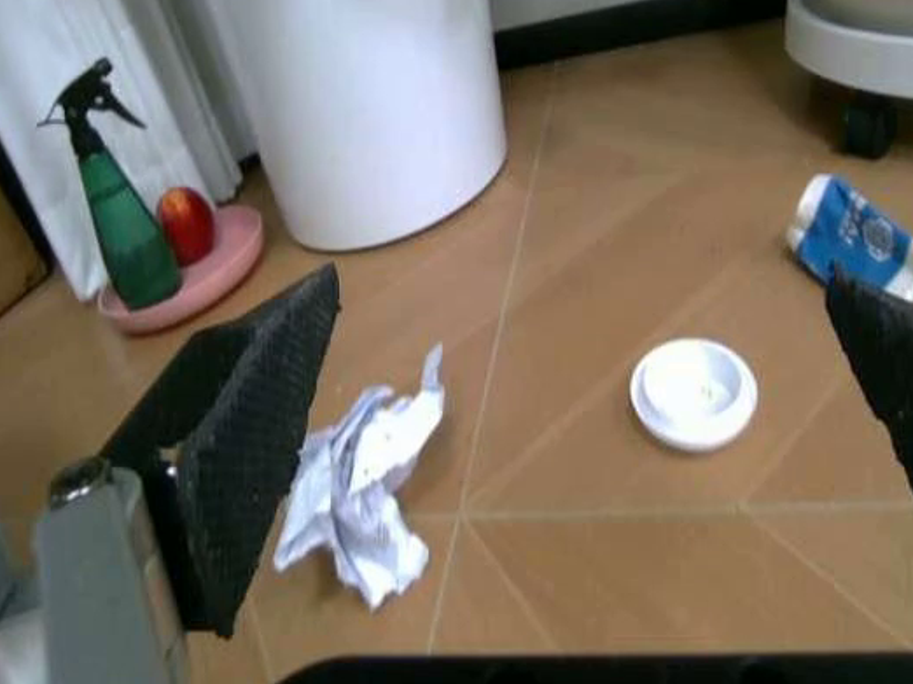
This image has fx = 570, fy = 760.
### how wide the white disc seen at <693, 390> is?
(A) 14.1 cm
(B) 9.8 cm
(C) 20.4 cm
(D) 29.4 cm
(B)

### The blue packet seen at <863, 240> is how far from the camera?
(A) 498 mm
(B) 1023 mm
(A)

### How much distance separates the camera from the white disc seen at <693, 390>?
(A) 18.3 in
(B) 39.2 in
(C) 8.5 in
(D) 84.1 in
(A)

